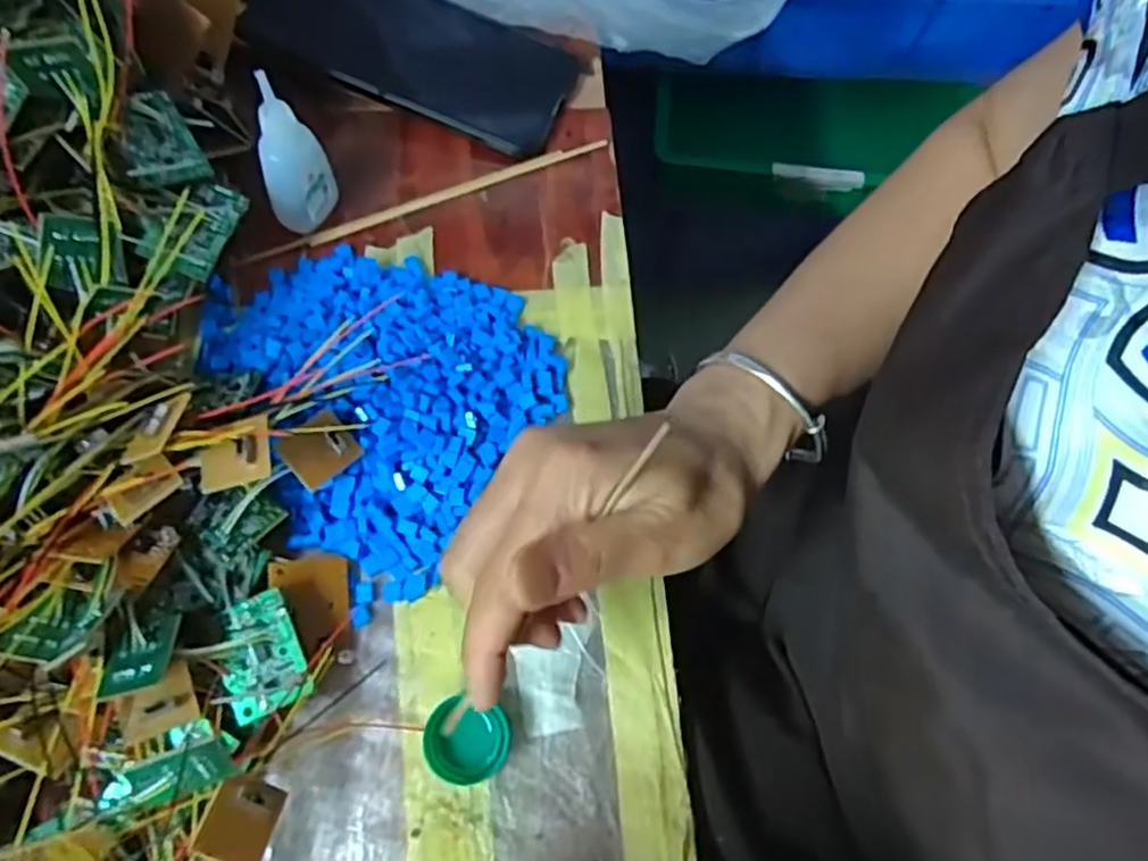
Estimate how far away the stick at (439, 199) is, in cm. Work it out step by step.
Edges: (242, 264), (607, 139)
True span ≈ 20.3 cm
Apparent span = √((607 - 242)² + (264 - 139)²) = 386 px
Focal length ≈ 770 px
Distance from the camera = focal length · true span / apparent span = 770 · 20.3 / 386 = 40.5 cm
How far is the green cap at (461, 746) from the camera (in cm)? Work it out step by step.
Edges: (461, 695), (461, 786)
True span ≈ 3.5 cm
Apparent span = 786 - 695 = 91 px
Distance from the camera = focal length · true span / apparent span = 770 · 3.5 / 91 = 29.6 cm
